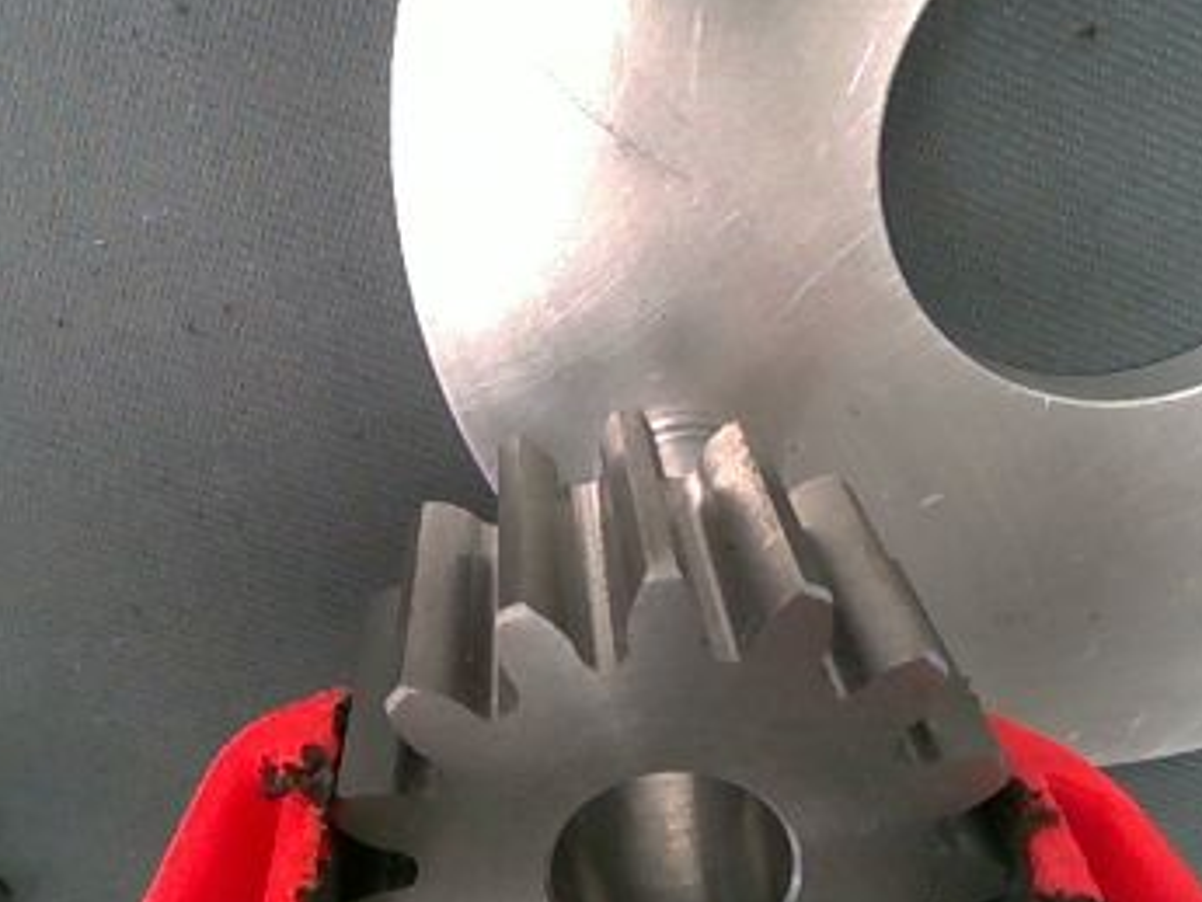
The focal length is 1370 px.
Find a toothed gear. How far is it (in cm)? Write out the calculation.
Pixel: (674, 750)
Edges: (345, 751), (1003, 773)
Size in pixels = √((1003 - 345)² + (773 - 751)²) = 658 px
True size ≈ 3.9 cm
Distance = focal length · true size / size in pixels = 1370 · 3.9 / 658 = 8.1 cm
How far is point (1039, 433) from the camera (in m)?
0.14
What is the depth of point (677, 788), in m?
0.09
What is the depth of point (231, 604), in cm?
14.6
